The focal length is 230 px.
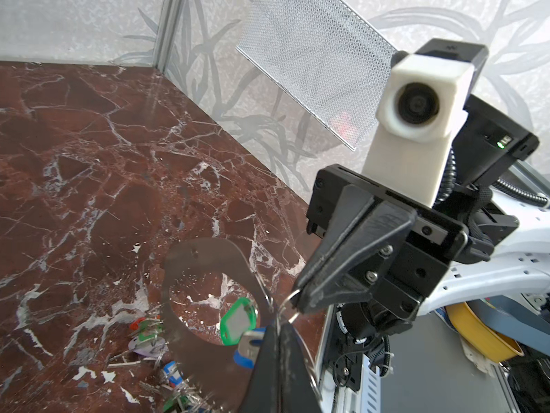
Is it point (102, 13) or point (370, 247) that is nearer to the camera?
point (370, 247)

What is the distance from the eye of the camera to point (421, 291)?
0.495 ft

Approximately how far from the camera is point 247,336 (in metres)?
0.113

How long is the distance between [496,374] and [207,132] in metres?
0.992

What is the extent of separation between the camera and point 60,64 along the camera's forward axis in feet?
1.559

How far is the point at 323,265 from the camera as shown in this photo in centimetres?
11.7

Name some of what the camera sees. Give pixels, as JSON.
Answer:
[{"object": "green key", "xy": [238, 320]}]

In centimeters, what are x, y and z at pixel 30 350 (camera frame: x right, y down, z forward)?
(-22.9, 12.6, 22.2)

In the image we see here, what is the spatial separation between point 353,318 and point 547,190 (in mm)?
506

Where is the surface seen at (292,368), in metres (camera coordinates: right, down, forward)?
(0.005, 0.045, 0.069)

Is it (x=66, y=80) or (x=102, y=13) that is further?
(x=102, y=13)

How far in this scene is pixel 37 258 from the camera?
267 mm

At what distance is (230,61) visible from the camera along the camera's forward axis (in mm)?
649

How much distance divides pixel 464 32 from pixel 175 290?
0.682 meters

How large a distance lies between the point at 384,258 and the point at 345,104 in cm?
50.4

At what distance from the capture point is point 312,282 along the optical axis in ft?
0.364

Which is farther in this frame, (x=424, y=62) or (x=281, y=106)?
(x=281, y=106)

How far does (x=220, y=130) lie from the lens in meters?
0.655
